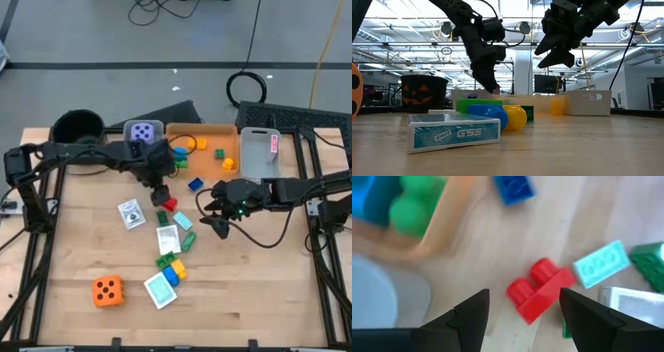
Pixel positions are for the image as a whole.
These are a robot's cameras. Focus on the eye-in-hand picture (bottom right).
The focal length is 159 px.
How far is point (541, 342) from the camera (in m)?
0.175
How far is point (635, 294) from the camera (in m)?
0.174
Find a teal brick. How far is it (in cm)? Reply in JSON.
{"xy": [600, 264], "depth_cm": 17.6}
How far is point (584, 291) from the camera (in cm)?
18.4
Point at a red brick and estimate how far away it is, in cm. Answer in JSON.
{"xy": [539, 289], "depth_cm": 14.2}
